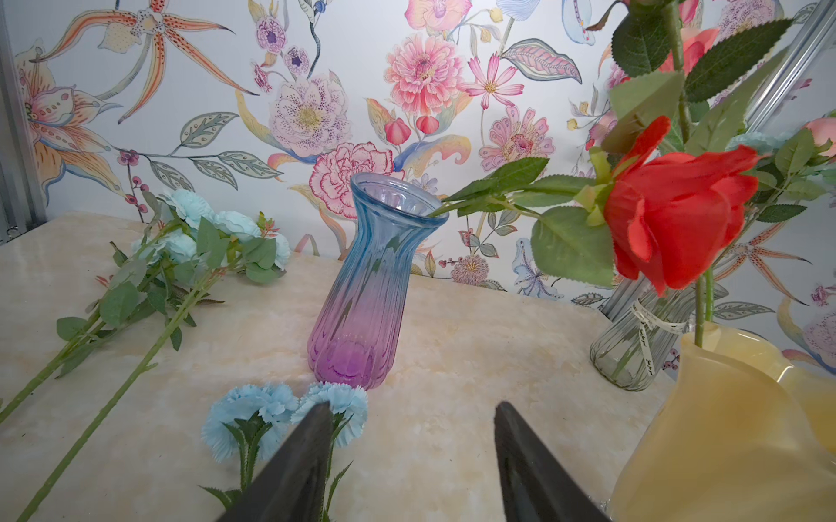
Would it be wrong to say the yellow vase is in the right half of the picture?
A: yes
B: no
=> B: no
Always grabbing the leftmost remaining item in view, which of the yellow vase or the blue flower located at <349, 399> gets picked second?
A: the yellow vase
B: the blue flower
=> A: the yellow vase
The arm nudges the red rose located at <677, 198> directly toward the blue flower located at <349, 399>. In which image direction does the red rose located at <677, 198> move, left or right?
A: right
B: left
=> B: left
Would a depth camera at this viewpoint give the yellow vase a greater depth reading than the blue flower located at <349, 399>?
A: yes
B: no
=> B: no
With y growing downward, would a filter keeping objects whose y is smaller than the y of the red rose located at <677, 198> keep the yellow vase?
A: yes
B: no
=> B: no
